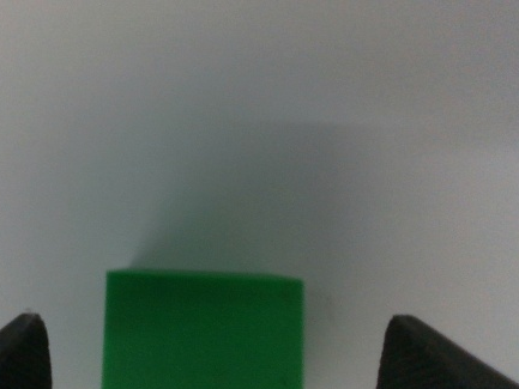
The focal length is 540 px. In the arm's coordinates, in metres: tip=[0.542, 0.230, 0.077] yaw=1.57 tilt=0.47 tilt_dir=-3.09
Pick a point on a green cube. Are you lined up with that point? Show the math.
Green cube: pixel (203, 347)
Going straight down, the gripper lands at: (211, 346)
Offset right in the image: about -0.002 m
Offset up in the image: about -0.001 m
Image right, in the arm's axes = (cos(yaw), sin(yaw)) = (cos(1.57), sin(1.57)) = (0.001, 1.000)
Image up, in the arm's axes = (-sin(yaw), cos(yaw)) = (-1.000, 0.001)
Move = offset right * image right + offset up * image up = -0.002 * (0.001, 1.000) + (-0.001) * (-1.000, 0.001) = (0.001, -0.002) m
New position = tip + move = (0.542, 0.230) + (0.001, -0.002) = (0.543, 0.228) m
Length of the move = sqrt(0.001^2 + (-0.002)^2) = 0.002 m
Lined up (within 0.02 m)? 0.002 < 0.02, so yes
